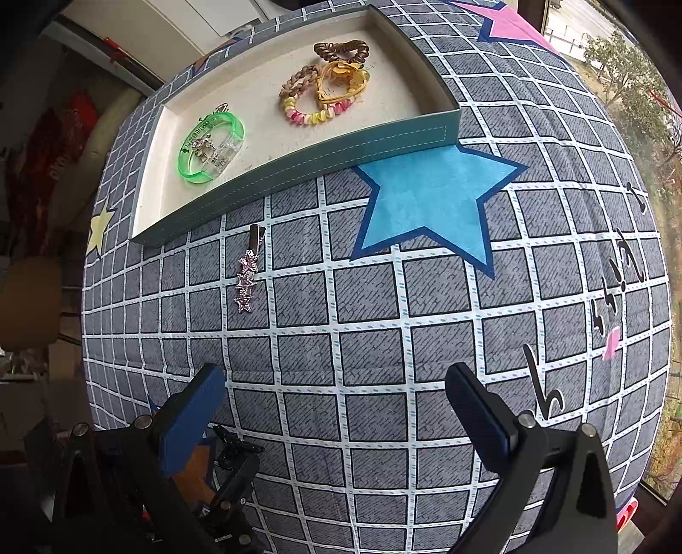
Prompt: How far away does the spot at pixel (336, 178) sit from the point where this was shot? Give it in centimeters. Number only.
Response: 17.1

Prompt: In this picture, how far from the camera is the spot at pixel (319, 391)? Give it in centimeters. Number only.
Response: 15.8

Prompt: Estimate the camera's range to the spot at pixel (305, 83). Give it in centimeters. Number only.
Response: 18.0

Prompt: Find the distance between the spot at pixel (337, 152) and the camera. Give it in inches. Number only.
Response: 5.8

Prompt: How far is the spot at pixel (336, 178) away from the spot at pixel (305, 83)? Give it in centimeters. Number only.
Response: 11.1

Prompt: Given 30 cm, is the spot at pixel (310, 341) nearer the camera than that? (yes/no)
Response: yes

